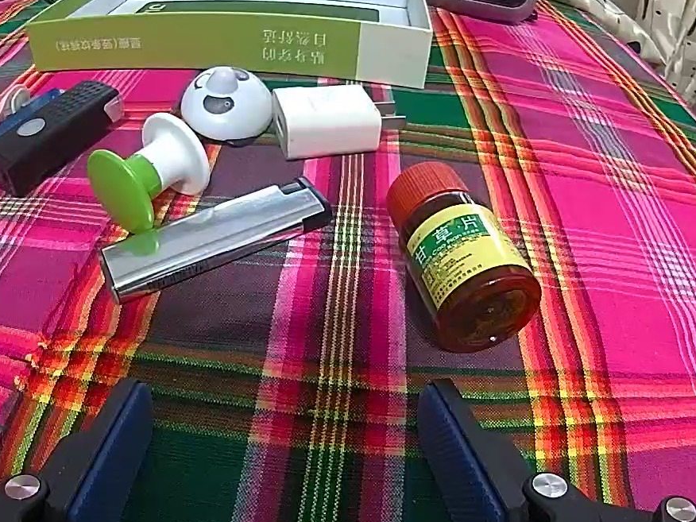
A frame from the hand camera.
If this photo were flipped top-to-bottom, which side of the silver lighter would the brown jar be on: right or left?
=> right
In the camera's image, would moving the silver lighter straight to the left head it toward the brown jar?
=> no
